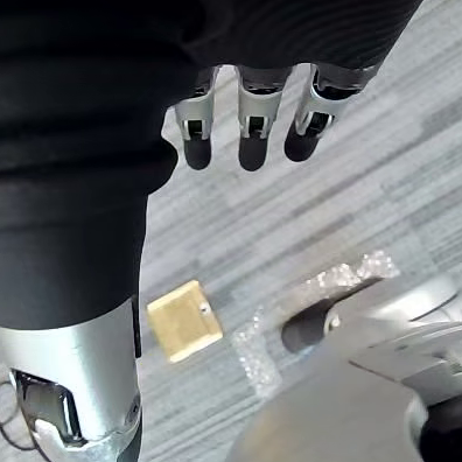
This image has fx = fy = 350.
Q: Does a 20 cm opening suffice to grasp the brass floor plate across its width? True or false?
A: true
